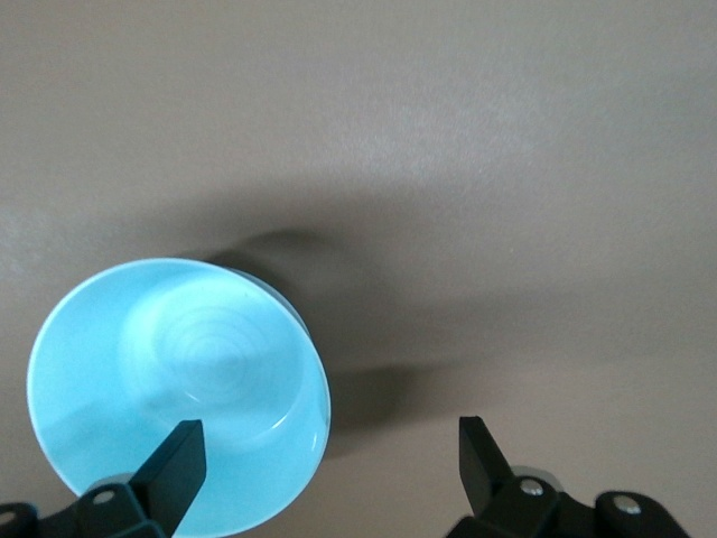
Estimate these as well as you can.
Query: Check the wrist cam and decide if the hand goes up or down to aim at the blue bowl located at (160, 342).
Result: up
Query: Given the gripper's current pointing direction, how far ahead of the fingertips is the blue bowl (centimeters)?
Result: 5.6 cm
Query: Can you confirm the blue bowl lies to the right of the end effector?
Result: no
